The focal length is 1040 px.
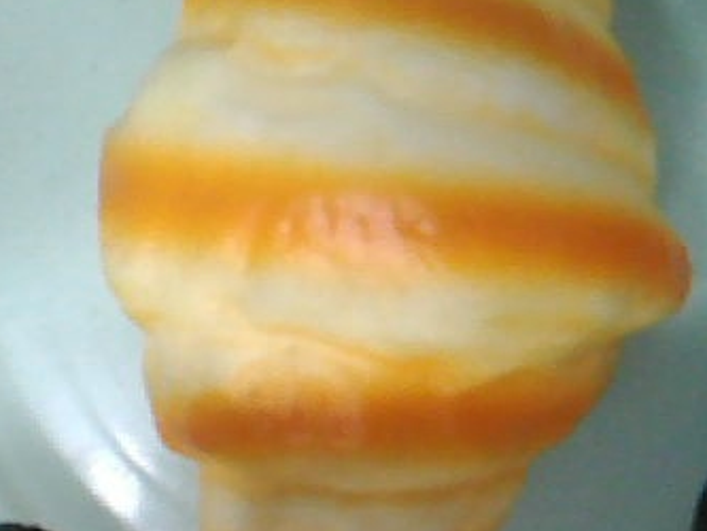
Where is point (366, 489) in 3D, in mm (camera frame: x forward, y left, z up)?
(136, -2, -29)

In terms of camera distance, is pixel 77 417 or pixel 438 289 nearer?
pixel 438 289

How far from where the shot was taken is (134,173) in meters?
0.14

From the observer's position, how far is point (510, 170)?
0.13 m

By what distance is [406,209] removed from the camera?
127 millimetres

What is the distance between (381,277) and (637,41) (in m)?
0.07

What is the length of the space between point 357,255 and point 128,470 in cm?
6.7

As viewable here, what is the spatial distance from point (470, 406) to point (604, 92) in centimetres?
4.5

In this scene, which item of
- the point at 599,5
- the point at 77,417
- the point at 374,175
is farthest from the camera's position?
the point at 77,417

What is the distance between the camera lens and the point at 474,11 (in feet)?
0.44

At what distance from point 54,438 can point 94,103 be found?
0.186ft

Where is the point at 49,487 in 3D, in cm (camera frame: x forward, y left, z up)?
(17.1, 5.0, -3.7)

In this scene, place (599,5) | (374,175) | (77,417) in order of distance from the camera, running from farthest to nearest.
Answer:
(77,417), (599,5), (374,175)

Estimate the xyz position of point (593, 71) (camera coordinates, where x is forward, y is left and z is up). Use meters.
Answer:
(0.139, -0.032, 0.025)

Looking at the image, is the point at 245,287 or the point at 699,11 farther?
the point at 699,11

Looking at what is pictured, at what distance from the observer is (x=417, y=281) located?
0.421 feet

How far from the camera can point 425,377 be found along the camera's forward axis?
0.13 m

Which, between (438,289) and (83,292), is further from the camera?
(83,292)

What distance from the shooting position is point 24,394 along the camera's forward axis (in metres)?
0.17

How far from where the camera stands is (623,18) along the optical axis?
0.18m

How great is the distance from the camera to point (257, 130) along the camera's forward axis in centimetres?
13.3
